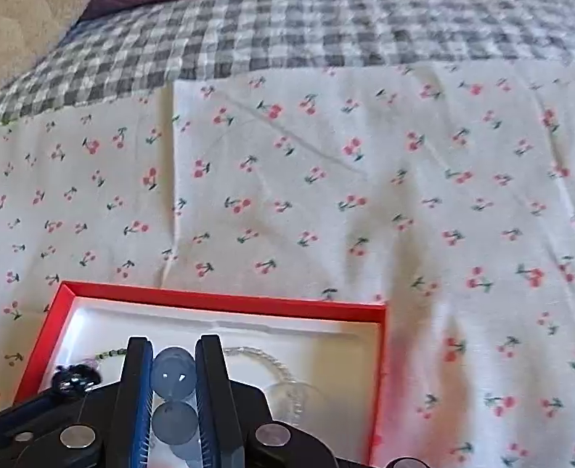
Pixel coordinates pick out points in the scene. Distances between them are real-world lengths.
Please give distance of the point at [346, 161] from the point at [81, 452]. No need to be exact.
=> 268 mm.
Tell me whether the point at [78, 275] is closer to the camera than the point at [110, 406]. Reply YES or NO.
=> NO.
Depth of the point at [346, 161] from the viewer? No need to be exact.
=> 308 mm.
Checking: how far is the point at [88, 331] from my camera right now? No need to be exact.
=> 229 mm.
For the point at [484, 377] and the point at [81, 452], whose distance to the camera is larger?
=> The point at [484, 377].
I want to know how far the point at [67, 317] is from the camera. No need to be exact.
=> 230 mm.
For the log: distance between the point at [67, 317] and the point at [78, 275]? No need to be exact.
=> 64 mm.
